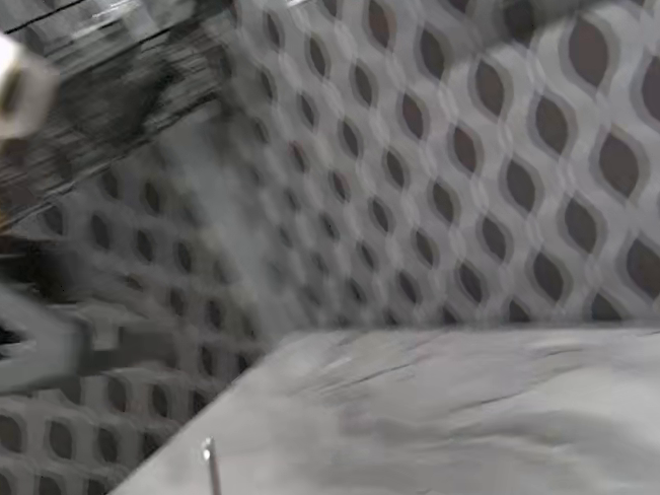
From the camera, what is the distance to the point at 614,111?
20.84 inches

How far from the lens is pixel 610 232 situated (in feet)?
1.86

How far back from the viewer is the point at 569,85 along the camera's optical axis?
54.5 cm

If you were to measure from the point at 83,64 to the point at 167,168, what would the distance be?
15.3 centimetres

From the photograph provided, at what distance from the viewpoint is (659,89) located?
50.3cm

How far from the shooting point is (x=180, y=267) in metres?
0.85

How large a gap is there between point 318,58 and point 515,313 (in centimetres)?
29.7

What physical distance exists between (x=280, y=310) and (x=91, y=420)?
0.28m

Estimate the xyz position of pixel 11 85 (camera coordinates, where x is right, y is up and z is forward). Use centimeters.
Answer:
(-12.5, 5.8, 26.2)

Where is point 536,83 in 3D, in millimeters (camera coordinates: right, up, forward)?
(153, 112, 560)

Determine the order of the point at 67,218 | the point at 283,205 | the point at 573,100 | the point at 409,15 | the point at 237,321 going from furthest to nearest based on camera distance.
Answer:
the point at 237,321, the point at 283,205, the point at 67,218, the point at 409,15, the point at 573,100

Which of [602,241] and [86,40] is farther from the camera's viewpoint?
[86,40]

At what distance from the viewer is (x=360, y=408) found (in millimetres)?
611

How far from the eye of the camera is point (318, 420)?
62.6cm

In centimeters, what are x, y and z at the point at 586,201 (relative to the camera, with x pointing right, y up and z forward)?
(19.8, 3.0, 57.2)

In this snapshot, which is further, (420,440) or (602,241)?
(602,241)

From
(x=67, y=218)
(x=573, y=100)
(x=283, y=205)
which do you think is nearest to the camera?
(x=573, y=100)

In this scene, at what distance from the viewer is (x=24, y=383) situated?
199mm

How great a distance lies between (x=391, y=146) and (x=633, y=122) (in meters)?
0.22

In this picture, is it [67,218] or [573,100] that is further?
[67,218]

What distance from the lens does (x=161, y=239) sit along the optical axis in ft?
2.74

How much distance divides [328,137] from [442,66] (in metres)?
0.16

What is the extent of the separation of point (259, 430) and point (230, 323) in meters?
0.25
